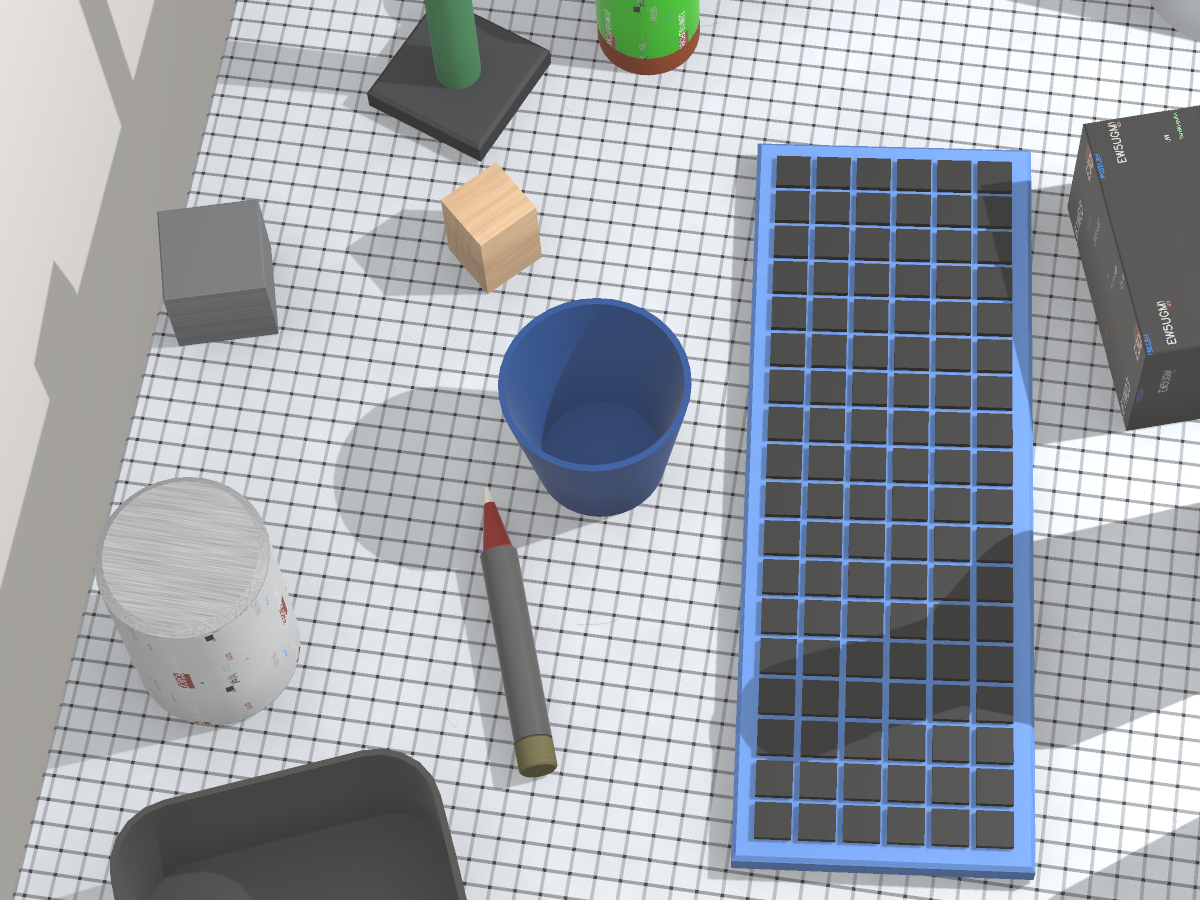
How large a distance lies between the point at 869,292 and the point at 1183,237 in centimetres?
15.0

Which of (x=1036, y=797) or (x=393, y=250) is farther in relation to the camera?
(x=393, y=250)

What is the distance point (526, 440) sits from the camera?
1.358 m

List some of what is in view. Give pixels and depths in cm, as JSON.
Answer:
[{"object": "can", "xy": [198, 599], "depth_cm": 129.5}, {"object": "block", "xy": [217, 272], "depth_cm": 143.4}]

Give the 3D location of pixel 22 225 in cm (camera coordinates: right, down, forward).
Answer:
(-26.6, -10.3, 143.7)

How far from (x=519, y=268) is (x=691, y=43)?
146 millimetres

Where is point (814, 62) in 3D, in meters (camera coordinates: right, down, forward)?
(0.105, -0.189, 1.525)

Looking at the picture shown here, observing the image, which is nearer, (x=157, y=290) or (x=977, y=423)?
(x=977, y=423)

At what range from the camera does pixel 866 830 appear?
133.8cm

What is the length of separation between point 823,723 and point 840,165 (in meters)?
0.282

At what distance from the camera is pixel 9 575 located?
1488mm

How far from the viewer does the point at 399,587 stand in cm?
141.4

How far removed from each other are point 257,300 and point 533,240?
0.133 meters

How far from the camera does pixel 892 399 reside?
142.9 cm

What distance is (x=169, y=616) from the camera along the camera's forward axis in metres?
1.292

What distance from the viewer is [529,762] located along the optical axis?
4.455 feet

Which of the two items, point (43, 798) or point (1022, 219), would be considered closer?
point (43, 798)

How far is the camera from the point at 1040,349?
4.767 ft
